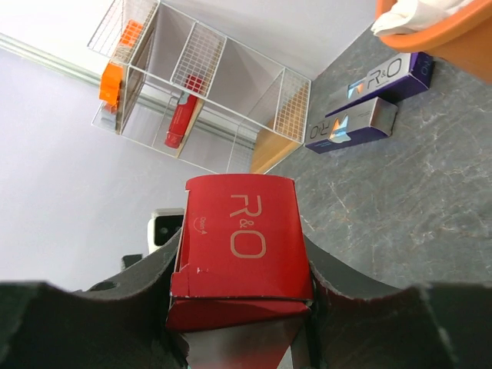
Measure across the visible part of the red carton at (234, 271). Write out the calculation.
Physical size ≈ 3.8 cm
Edges: (174, 271), (309, 271)
Apparent size = 309 - 174 = 135 px
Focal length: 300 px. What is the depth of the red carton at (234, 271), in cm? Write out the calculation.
Depth = focal length · physical size / apparent size = 300 · 3.8 / 135 = 8.4 cm
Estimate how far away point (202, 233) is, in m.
0.094
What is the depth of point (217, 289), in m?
0.082
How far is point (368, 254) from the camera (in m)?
0.405
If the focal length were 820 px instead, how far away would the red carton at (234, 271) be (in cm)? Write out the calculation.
Depth = focal length · physical size / apparent size = 820 · 3.8 / 135 = 23.1 cm
